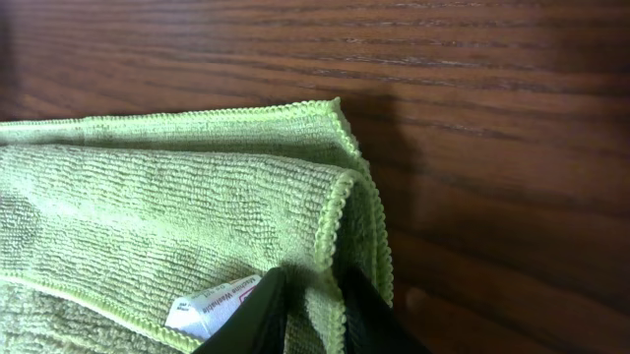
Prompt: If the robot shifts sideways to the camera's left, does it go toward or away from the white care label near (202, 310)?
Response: toward

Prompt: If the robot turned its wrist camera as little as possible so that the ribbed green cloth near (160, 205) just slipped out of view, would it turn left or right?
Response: right

